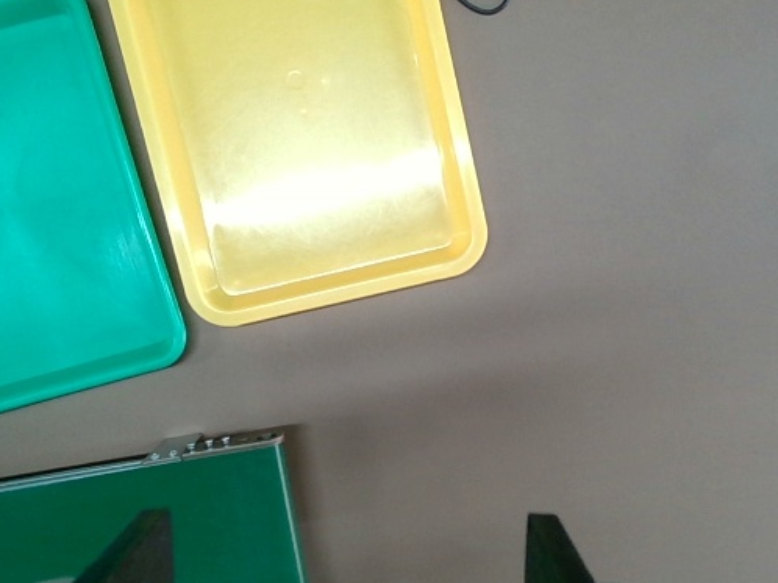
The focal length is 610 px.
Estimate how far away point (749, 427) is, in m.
0.576
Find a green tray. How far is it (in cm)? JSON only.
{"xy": [16, 196], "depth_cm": 52.8}
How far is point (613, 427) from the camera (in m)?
0.570
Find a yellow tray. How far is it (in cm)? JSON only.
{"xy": [296, 116], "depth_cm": 53.0}
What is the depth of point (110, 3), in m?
0.493
